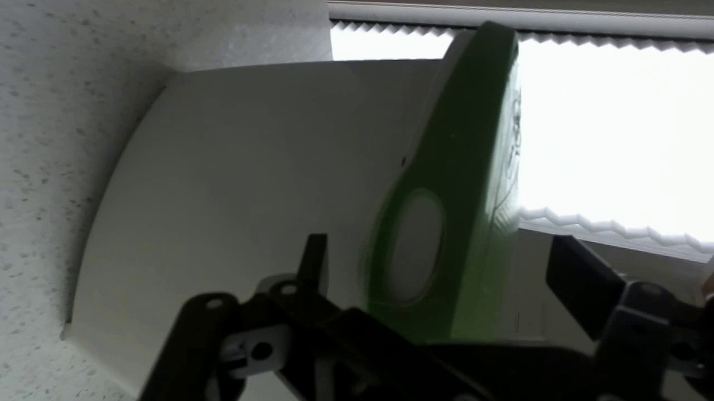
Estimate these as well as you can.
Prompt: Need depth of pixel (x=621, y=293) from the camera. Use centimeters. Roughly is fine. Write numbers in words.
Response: Twelve centimetres

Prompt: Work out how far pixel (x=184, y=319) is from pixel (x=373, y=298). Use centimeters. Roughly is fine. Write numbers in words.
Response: Seven centimetres

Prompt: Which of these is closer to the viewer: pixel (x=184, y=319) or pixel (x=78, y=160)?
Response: Pixel (x=184, y=319)

